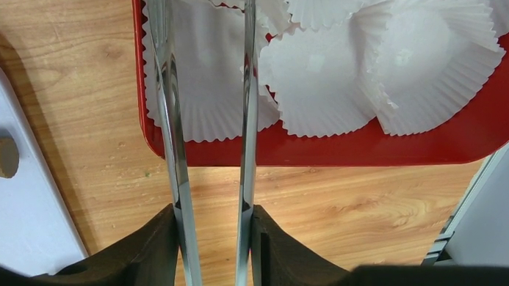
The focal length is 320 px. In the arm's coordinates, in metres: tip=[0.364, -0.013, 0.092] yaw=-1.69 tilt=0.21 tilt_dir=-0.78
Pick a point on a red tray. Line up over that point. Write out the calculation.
Red tray: at (506, 103)
Going straight down, the gripper lands at: (204, 129)
Gap right in the image ≈ 0.153 m
Gap up in the image ≈ 0.034 m
Image right, in the arm's axes = (cos(yaw), sin(yaw)) = (cos(-1.69), sin(-1.69)) = (-0.119, -0.993)
Image up, in the arm's axes = (-sin(yaw), cos(yaw)) = (0.993, -0.119)
Move = gap right * image right + gap up * image up = 0.153 * (-0.119, -0.993) + 0.034 * (0.993, -0.119) = (0.016, -0.156) m
Goal = tip + move = (0.364, -0.013) + (0.016, -0.156) = (0.380, -0.169) m
Distance to move = sqrt(0.016^2 + (-0.156)^2) = 0.157 m
Already lined up (within 0.02 m)? 0.157 >= 0.02, so no
